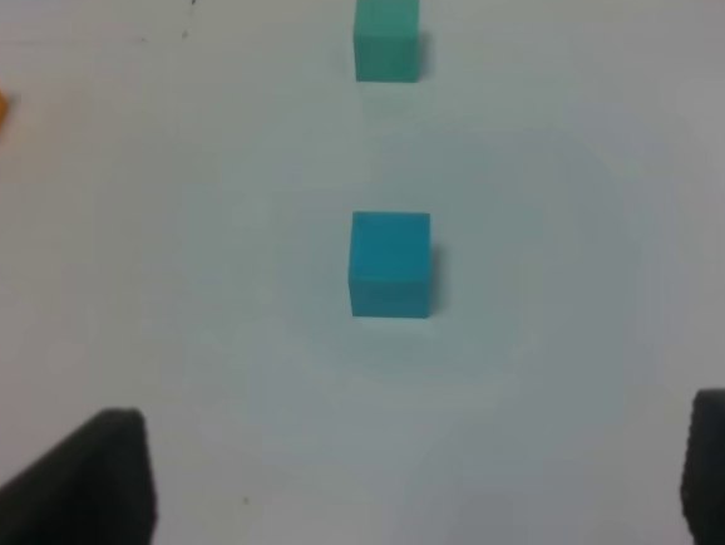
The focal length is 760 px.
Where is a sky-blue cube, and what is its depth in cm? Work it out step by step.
Location: (390, 263)
Edges: (389, 316), (391, 212)
Size in pixels = sqrt((391 - 389)^2 + (316 - 212)^2) = 104 px
True size ≈ 5.4 cm
Depth = focal length * true size / size in pixels = 760 * 5.4 / 104 = 39.5 cm
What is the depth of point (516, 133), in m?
0.48
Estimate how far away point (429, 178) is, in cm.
45.9
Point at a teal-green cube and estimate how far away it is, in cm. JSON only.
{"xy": [388, 37], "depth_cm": 47.6}
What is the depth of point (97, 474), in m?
0.10
